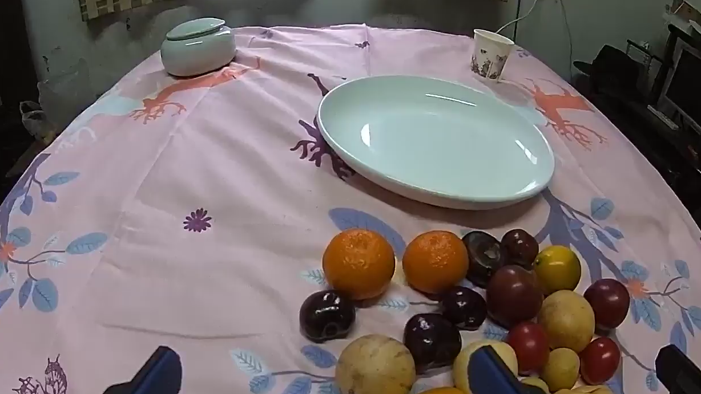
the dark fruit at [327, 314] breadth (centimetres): 3.4
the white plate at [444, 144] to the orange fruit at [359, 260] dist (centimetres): 21.7
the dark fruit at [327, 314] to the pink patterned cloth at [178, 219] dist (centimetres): 16.6
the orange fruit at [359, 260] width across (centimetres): 4.5
